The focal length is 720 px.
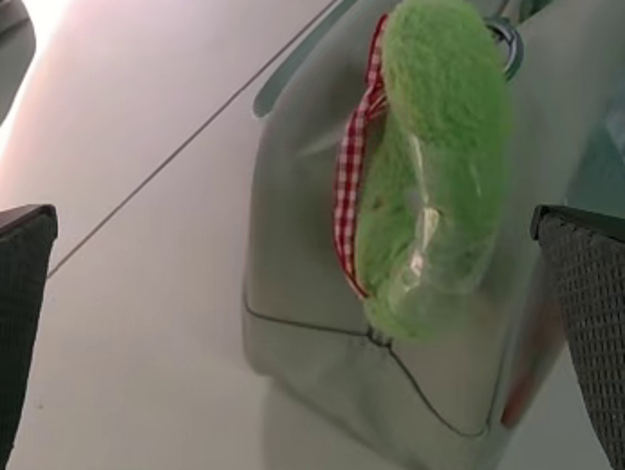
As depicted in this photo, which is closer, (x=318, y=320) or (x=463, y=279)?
(x=463, y=279)

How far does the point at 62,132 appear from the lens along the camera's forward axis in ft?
1.237

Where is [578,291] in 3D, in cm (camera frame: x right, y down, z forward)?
(3.4, 0.7, 9.7)

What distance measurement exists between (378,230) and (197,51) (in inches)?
11.15

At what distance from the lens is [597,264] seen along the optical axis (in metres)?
0.092

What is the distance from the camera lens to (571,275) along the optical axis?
99 millimetres

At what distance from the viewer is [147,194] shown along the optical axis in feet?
1.151

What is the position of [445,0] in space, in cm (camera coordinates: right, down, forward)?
(2.5, -4.5, 13.8)

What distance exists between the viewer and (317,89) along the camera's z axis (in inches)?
7.46

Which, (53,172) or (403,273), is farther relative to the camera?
(53,172)

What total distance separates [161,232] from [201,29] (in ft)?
0.513

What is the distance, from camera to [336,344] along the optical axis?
22.7 centimetres

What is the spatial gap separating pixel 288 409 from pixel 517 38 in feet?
0.542

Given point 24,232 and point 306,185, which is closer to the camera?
point 24,232

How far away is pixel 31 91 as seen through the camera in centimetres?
39.8

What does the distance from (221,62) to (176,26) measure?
0.155 ft

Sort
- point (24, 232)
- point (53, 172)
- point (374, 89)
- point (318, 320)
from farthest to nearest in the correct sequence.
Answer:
1. point (53, 172)
2. point (318, 320)
3. point (374, 89)
4. point (24, 232)

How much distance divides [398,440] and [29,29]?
0.342m

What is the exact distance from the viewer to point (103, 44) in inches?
16.67

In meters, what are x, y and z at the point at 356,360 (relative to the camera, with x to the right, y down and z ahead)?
(0.013, 0.039, 0.228)

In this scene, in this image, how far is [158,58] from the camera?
414 millimetres

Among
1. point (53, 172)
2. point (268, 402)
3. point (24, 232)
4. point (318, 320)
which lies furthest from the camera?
point (53, 172)
